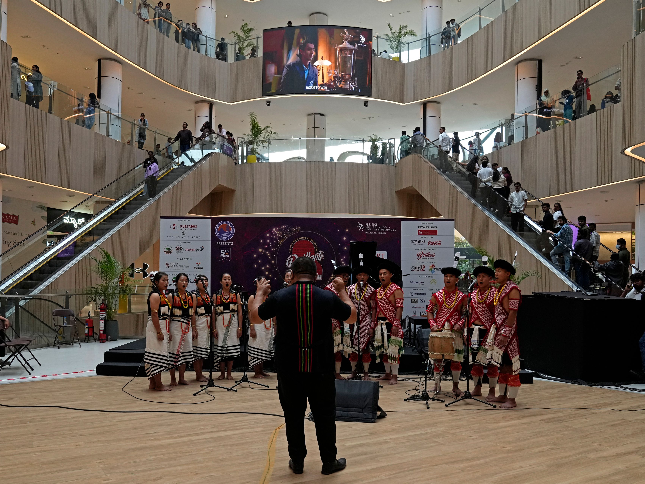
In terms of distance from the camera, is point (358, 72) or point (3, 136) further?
point (358, 72)

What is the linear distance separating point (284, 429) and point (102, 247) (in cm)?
996

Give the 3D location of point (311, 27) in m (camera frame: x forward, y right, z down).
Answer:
(23.36, -0.44, -8.48)

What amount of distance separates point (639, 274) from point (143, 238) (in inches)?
471

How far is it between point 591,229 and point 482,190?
11.7 ft

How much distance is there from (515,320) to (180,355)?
4.46 metres

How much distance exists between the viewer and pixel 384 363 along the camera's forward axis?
8911mm

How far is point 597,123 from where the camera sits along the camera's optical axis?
596 inches

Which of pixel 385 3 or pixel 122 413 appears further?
pixel 385 3

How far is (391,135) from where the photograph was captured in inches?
1220

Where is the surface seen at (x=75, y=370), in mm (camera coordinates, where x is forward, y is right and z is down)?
(9466, -3982, 2076)

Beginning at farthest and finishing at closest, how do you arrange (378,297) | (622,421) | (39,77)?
(39,77) > (378,297) > (622,421)

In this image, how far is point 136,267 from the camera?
1897cm

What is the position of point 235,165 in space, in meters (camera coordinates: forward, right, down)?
(22.26, -3.27, -2.90)

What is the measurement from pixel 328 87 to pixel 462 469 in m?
20.6

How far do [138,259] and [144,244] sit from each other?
8115mm

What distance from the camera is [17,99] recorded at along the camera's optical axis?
14.8 meters

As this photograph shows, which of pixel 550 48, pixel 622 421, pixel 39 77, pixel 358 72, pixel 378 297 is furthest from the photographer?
pixel 358 72

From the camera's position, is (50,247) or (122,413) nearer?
(122,413)

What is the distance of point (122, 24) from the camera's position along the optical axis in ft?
64.7

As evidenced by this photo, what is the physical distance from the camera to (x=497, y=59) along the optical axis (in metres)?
20.2

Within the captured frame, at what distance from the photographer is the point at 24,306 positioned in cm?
1133

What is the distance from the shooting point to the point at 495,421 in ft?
20.8
